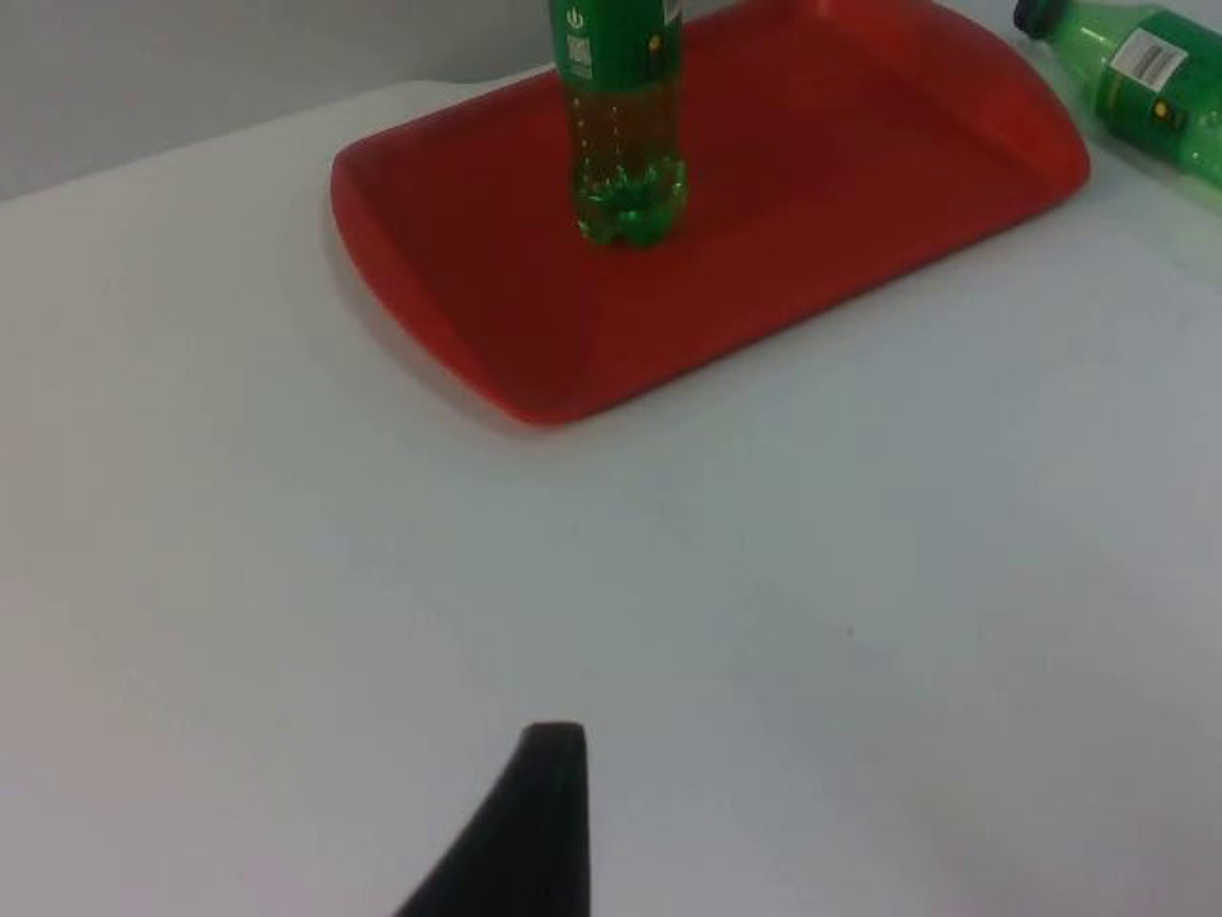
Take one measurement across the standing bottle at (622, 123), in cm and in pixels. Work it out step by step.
True span ~ 5.4 cm
Edge pixels: (568, 124), (679, 122)
Span in pixels = sqrt((679 - 568)**2 + (124 - 122)**2) = 111 px
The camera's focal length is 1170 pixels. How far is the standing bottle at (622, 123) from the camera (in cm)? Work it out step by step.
Distance from the camera = focal length * true span / span in pixels = 1170 * 5.4 / 111 = 56.9 cm
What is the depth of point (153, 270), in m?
0.633
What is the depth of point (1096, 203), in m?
0.627
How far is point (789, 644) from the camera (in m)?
0.460
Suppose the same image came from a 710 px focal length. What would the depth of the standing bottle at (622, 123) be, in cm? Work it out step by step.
Distance from the camera = focal length * true span / span in pixels = 710 * 5.4 / 111 = 34.5 cm
